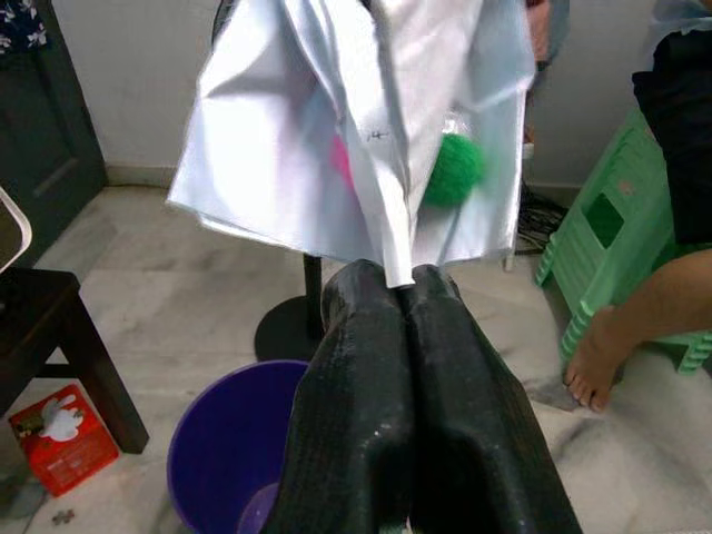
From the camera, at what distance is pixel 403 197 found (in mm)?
97

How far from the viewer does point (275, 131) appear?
0.126 meters

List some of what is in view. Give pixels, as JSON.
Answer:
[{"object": "silvery wrapper", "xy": [355, 124]}]

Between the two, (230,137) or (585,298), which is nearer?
(230,137)

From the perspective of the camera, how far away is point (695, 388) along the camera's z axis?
1.036 m

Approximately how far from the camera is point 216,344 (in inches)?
41.97

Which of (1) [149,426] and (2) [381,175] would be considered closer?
(2) [381,175]

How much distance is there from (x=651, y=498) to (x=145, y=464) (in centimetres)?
96.2

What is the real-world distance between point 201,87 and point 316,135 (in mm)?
33

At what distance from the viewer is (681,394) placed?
40.20 inches

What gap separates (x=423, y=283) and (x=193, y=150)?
0.239 feet

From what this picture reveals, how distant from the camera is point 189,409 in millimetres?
612

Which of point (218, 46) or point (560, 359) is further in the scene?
point (560, 359)

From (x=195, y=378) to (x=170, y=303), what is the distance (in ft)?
0.848

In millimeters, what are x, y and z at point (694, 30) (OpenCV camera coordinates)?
(578, -400, 769)

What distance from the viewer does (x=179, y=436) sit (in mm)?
588

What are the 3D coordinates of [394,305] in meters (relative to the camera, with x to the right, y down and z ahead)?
(0.007, 0.007, 0.076)

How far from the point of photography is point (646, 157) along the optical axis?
2.971 ft
